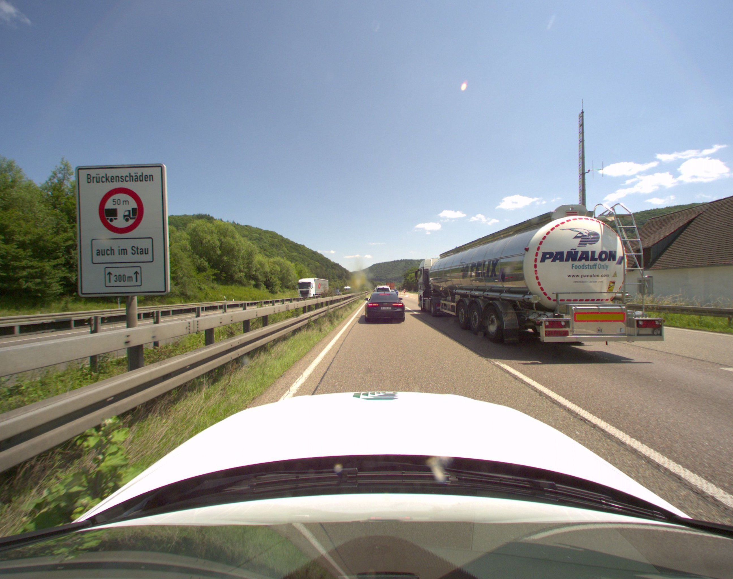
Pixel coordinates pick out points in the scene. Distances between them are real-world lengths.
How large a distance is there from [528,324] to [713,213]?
821 inches

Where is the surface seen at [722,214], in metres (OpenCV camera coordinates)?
(20.98, -4.32, 16.39)

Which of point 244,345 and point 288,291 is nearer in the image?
point 244,345

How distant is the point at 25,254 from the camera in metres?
18.4

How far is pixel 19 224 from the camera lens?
19521 millimetres

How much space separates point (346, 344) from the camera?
764 centimetres

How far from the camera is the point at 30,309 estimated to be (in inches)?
763

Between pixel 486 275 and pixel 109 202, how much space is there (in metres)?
8.70

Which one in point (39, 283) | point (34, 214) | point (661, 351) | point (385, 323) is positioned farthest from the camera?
point (34, 214)

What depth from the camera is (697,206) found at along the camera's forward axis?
61.3ft

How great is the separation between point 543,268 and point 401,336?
4.46 meters

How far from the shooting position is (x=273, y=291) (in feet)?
214

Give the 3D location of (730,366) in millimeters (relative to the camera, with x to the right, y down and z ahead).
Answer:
(6653, 1436, 5082)

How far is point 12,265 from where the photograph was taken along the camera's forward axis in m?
18.3

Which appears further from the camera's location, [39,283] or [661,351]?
[39,283]

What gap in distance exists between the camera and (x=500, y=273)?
7567mm

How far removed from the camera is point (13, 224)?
18529mm

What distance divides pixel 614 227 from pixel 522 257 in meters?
1.76

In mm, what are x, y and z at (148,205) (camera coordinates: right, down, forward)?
(-3511, -1283, 4325)

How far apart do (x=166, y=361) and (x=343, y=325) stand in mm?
8607

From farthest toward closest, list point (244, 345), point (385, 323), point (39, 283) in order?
point (39, 283), point (385, 323), point (244, 345)

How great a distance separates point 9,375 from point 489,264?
8.82m

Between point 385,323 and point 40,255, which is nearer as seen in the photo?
point 385,323
